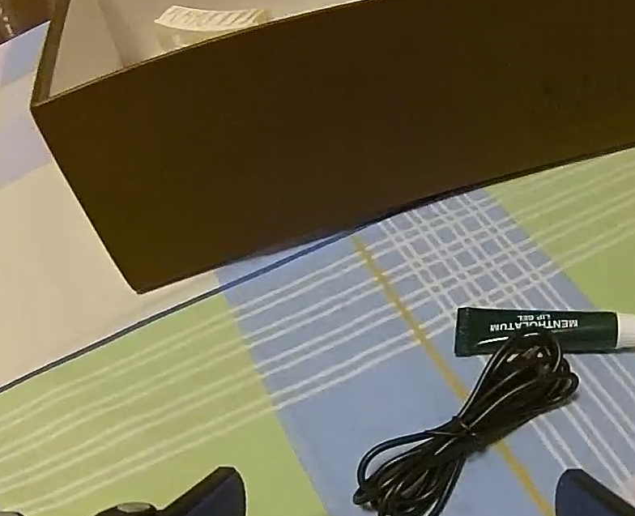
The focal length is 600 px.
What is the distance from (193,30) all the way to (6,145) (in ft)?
0.565

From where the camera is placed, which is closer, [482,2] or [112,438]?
[482,2]

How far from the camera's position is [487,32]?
0.240 metres

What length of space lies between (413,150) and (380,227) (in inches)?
1.78

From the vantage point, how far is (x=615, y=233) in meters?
0.278

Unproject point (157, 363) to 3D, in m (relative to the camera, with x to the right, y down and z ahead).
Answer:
(-0.075, 0.047, 0.273)

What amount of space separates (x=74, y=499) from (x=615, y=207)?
11.75 inches

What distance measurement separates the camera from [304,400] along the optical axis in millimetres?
247

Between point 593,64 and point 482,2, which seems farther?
point 593,64

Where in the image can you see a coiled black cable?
(468, 432)

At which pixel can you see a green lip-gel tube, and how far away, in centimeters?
(547, 330), 23.1 centimeters

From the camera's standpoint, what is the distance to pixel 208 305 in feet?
0.951

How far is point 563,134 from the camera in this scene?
297 mm

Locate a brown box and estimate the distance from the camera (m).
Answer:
(381,132), 0.269 m

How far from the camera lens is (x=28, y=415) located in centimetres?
26.4

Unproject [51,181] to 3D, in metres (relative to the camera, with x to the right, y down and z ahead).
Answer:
(-0.181, -0.055, 0.381)

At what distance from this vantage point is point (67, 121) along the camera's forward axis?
0.720 ft

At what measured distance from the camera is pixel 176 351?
0.275 metres

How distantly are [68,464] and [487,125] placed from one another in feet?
0.821
